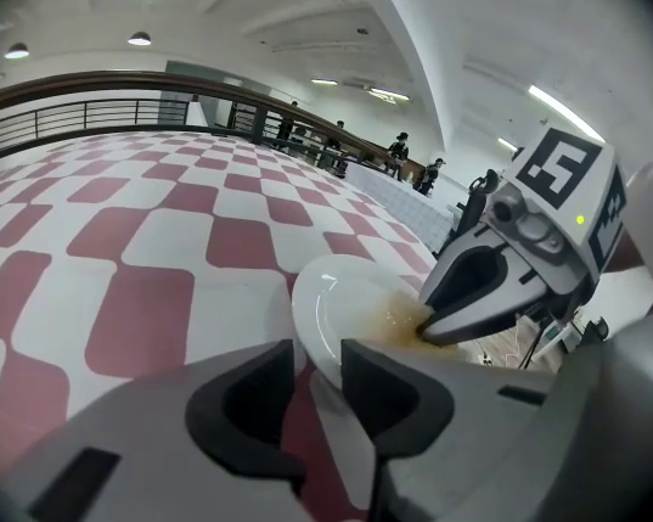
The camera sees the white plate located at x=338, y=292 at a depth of 16 cm.
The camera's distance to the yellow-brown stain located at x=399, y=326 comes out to 14 cm.
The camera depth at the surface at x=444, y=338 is 12 cm.
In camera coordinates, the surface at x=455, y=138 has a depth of 409 cm.
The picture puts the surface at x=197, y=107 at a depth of 293 cm.
